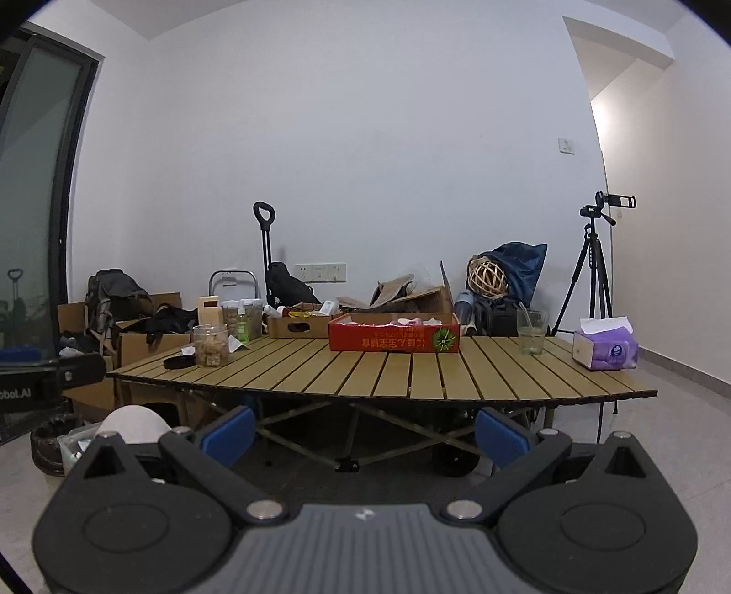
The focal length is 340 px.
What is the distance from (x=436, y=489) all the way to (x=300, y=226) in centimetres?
130.7

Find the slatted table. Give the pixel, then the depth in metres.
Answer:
(389,370), 0.674 metres

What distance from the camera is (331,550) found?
46 millimetres

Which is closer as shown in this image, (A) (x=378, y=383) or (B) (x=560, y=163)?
(A) (x=378, y=383)

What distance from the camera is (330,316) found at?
101.5cm

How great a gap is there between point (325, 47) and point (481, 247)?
1435 mm

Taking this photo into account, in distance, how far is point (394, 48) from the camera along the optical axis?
1369 mm

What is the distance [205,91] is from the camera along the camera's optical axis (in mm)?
1520

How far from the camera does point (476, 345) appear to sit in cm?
89.0

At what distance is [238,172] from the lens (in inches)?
62.46

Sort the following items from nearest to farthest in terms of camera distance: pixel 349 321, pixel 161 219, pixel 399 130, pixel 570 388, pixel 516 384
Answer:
1. pixel 570 388
2. pixel 516 384
3. pixel 349 321
4. pixel 399 130
5. pixel 161 219

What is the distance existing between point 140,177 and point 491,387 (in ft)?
7.388

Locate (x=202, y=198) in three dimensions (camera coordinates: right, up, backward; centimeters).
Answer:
(-91.5, 72.9, -163.0)

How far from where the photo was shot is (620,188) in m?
2.168

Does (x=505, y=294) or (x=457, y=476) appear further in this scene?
(x=505, y=294)

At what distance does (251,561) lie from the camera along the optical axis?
41mm

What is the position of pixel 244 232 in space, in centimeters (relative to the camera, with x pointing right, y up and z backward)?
(-63.6, 50.6, -163.5)

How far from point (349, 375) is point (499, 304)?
0.908 m
